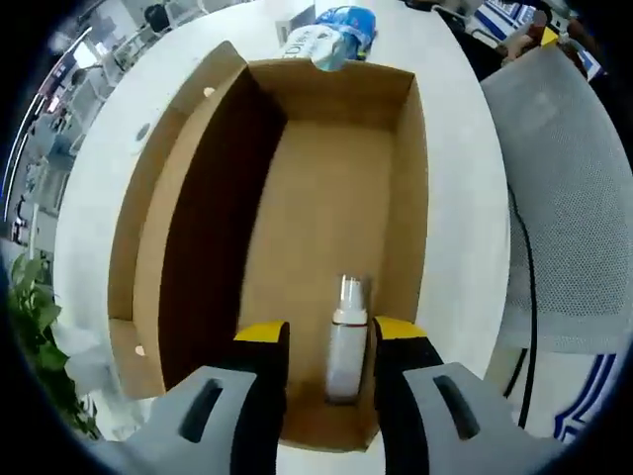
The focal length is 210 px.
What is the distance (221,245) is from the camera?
164 millimetres

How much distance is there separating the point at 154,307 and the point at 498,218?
1.135 ft

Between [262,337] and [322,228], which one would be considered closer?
[262,337]

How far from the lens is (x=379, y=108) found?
0.586ft

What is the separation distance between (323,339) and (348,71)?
23.6 cm

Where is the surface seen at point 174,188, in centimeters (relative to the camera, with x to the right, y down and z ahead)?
(-10.8, -3.0, 12.1)

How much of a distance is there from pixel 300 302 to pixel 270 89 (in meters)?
0.204

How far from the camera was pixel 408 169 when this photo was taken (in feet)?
0.475

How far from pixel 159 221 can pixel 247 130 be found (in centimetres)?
11.3

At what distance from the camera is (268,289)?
18.4 cm

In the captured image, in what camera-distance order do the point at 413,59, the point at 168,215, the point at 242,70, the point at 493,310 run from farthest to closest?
the point at 413,59, the point at 493,310, the point at 242,70, the point at 168,215

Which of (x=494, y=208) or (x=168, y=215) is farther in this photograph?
(x=494, y=208)

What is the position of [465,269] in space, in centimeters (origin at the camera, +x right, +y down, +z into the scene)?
(14.6, 4.0, 18.2)

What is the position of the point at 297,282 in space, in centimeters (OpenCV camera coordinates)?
(-2.5, 4.6, 18.5)

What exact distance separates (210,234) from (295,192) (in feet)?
0.295

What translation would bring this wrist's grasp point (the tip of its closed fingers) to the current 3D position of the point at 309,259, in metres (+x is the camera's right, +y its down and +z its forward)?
(-0.012, -0.025, 0.064)

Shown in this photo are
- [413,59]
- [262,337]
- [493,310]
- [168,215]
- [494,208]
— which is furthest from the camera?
[413,59]

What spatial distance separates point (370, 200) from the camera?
0.196 meters

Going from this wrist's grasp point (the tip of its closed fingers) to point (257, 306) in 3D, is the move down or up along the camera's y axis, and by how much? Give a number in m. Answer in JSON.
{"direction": "down", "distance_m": 0.020}

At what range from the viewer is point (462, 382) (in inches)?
1.69

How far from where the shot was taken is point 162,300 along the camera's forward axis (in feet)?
0.337

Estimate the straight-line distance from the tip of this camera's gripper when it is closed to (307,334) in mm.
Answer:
69

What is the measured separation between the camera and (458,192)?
198 millimetres

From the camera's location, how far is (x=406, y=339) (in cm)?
7.9

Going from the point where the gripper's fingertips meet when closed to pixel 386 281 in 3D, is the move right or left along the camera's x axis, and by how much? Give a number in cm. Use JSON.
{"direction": "right", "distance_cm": 5.3}

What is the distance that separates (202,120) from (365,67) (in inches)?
5.57
